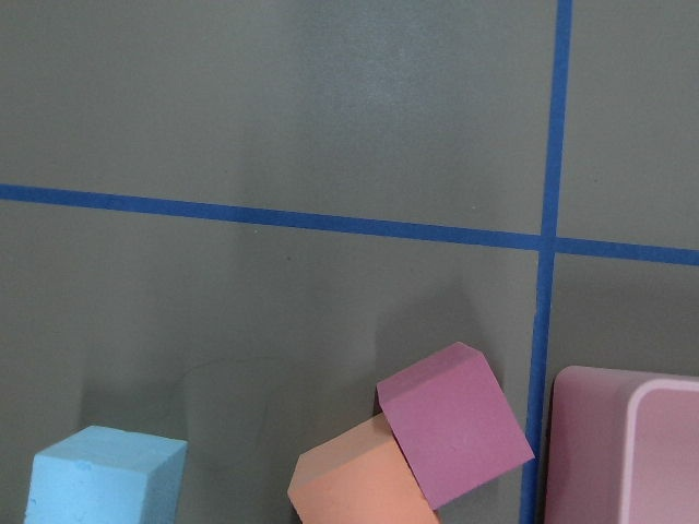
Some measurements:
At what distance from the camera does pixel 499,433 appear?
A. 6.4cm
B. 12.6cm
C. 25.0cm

C

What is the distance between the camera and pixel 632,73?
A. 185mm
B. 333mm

B

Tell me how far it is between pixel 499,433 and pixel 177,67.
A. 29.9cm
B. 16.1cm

A

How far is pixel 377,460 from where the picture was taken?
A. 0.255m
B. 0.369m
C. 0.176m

A

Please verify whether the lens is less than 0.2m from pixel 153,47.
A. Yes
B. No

B

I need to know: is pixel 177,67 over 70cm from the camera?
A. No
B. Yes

A

